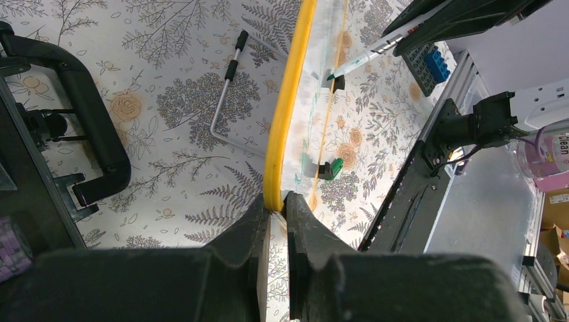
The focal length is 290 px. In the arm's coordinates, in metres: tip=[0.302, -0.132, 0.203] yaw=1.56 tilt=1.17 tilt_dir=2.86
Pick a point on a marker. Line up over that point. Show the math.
Marker: pixel (392, 39)
Spot straight below the gripper: (186, 214)
Gap right in the image ≈ 0.092 m
Gap up in the image ≈ 0.125 m
Image right, in the arm's axes = (cos(yaw), sin(yaw)) = (cos(1.56), sin(1.56)) = (0.011, 1.000)
Image up, in the arm's axes = (-sin(yaw), cos(yaw)) = (-1.000, 0.011)
Move = gap right * image right + gap up * image up = 0.092 * (0.011, 1.000) + 0.125 * (-1.000, 0.011) = (-0.124, 0.093) m
New position = tip + move = (0.302, -0.132) + (-0.124, 0.093) = (0.178, -0.039) m
Distance to move = sqrt((-0.124)^2 + 0.093^2) = 0.155 m
Lined up before the move (within 0.02 m)? 0.155 >= 0.02, so no
